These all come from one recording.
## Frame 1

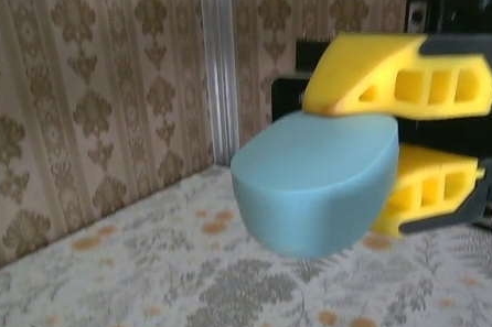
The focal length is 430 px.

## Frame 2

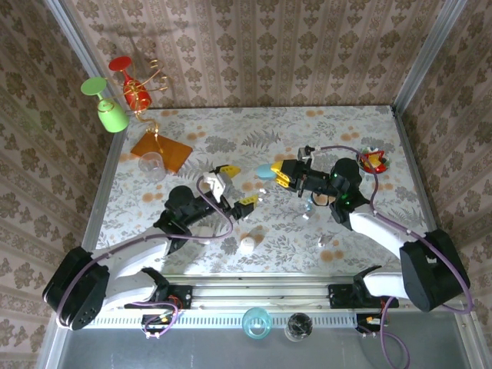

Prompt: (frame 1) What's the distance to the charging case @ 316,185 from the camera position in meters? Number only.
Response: 0.103

